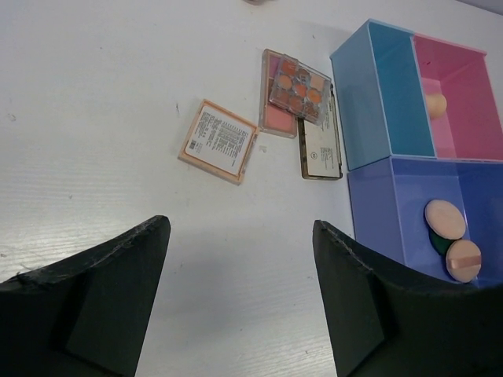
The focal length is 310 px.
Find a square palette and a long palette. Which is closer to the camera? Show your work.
Square palette: pixel (219, 141), depth ≈ 32.1 cm
Long palette: pixel (320, 148), depth ≈ 37.0 cm
Comparison: 32.1 < 37.0
Closer: square palette
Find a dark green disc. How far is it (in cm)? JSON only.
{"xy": [437, 241], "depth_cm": 42.0}
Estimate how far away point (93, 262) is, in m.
0.089
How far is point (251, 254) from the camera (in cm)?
32.2
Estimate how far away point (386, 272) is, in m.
0.082
